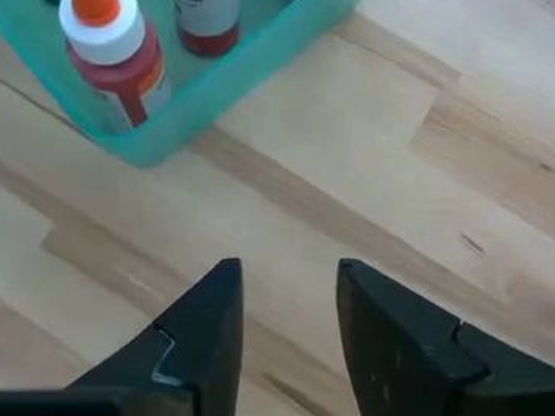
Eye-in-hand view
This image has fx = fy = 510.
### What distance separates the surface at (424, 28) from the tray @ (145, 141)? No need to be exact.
About 17 cm.

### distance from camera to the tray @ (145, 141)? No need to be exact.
About 21 cm.

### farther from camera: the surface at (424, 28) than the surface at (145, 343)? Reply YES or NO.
YES.

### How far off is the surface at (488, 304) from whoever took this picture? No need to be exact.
About 25 cm.

